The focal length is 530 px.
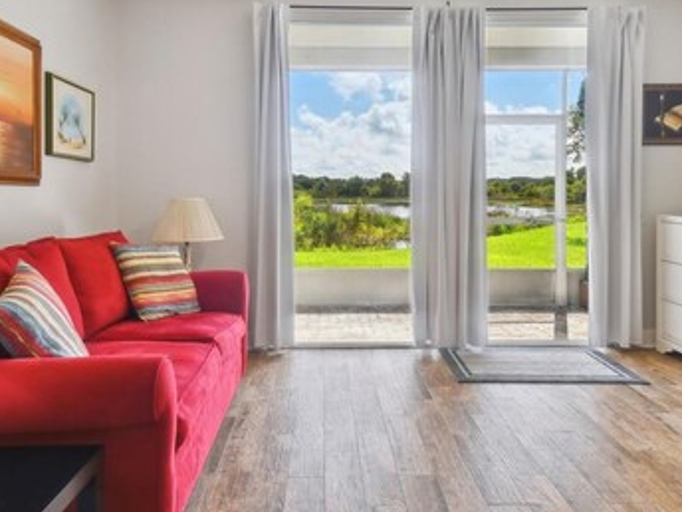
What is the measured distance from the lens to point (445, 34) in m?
3.77

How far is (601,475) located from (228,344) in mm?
1770

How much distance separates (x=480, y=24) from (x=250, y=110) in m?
1.84

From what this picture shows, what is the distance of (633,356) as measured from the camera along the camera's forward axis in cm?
393

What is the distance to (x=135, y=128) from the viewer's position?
390cm

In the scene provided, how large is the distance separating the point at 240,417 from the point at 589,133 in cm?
313

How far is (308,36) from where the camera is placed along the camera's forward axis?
393 centimetres

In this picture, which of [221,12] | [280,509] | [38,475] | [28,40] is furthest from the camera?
[221,12]

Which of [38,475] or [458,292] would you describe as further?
[458,292]

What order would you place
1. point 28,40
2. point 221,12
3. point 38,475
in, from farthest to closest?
point 221,12, point 28,40, point 38,475

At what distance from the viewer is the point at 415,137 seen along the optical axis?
3868 millimetres

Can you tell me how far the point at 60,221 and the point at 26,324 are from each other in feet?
4.93

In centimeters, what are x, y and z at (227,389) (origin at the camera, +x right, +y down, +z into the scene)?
(-56, 64, 271)

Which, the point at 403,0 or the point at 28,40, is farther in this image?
the point at 403,0

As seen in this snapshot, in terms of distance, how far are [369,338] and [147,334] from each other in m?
2.00

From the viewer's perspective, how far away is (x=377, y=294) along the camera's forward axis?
4516mm

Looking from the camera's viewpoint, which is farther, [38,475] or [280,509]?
[280,509]

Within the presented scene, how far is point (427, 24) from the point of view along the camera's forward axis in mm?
3778

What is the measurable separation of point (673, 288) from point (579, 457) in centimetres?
194

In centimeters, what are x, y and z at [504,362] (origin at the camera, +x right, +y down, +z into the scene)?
(113, 71, 379)

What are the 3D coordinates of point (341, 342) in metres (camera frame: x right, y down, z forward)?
(0.01, 0.63, 4.14)

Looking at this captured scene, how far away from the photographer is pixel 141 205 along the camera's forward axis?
3.97 metres

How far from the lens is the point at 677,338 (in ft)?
12.5
